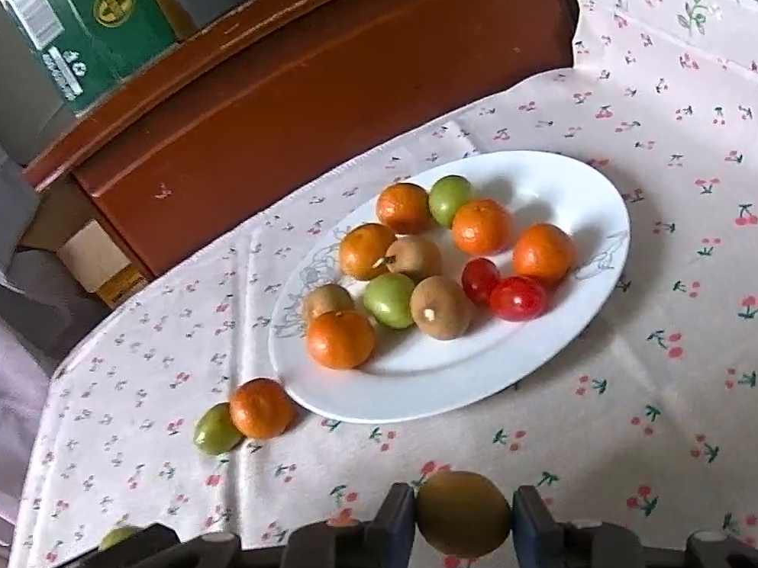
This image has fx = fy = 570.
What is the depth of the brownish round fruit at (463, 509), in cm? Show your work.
Actual size ≈ 2.2 cm
Edge pixels: (456, 557), (469, 472)
Size in the image = sqrt((469 - 456)^2 + (557 - 472)^2) = 86 px
Distance = focal length * actual size / size in the image = 570 * 2.2 / 86 = 14.6 cm
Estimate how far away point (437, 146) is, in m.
0.418
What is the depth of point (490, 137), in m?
0.399
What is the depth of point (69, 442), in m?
0.367
